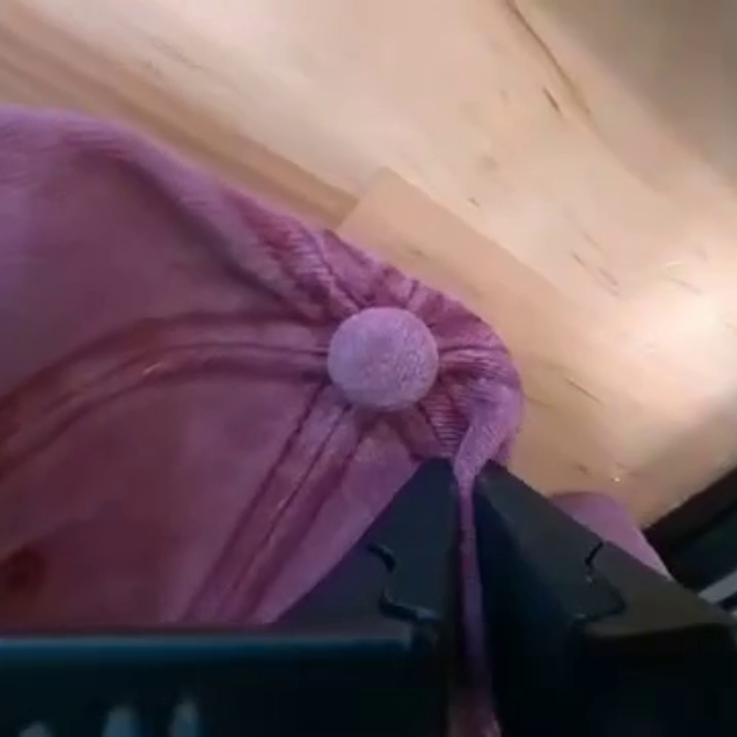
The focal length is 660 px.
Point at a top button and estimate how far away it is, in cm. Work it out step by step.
Pixel: (383, 353)
Edges: (328, 359), (439, 359)
Size in pixels = 439 - 328 = 111 px
True size ≈ 2.0 cm
Distance = focal length × true size / size in pixels = 660 × 2.0 / 111 = 11.9 cm
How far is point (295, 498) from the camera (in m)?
0.13
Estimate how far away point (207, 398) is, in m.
0.12
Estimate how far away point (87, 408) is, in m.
0.12
